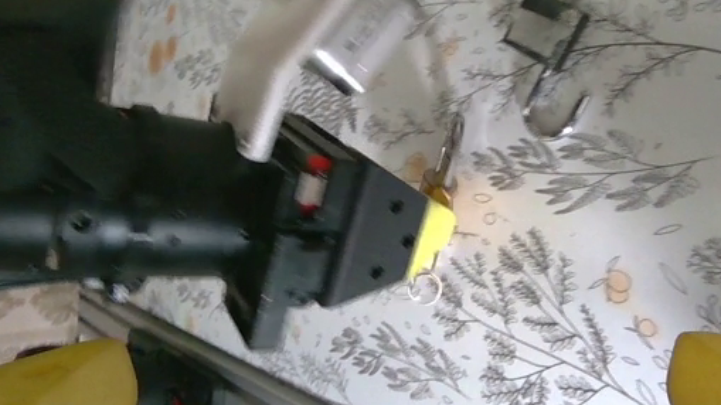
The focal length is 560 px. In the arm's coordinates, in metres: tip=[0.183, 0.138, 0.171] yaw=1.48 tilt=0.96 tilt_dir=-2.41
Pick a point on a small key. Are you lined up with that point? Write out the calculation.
Small key: at (439, 184)
Spot straight below the gripper: (712, 290)
Gap right in the image ≈ -0.120 m
Gap up in the image ≈ 0.048 m
Image right, in the arm's axes = (cos(yaw), sin(yaw)) = (cos(1.48), sin(1.48)) = (0.091, 0.996)
Image up, in the arm's axes = (-sin(yaw), cos(yaw)) = (-0.996, 0.091)
Move = gap right * image right + gap up * image up = -0.120 * (0.091, 0.996) + 0.048 * (-0.996, 0.091) = (-0.059, -0.115) m
Target = tip + move = (0.183, 0.138) + (-0.059, -0.115) = (0.124, 0.023) m
Distance to move = sqrt((-0.059)^2 + (-0.115)^2) = 0.129 m
Lined up (within 0.02 m)? 0.129 >= 0.02, so no
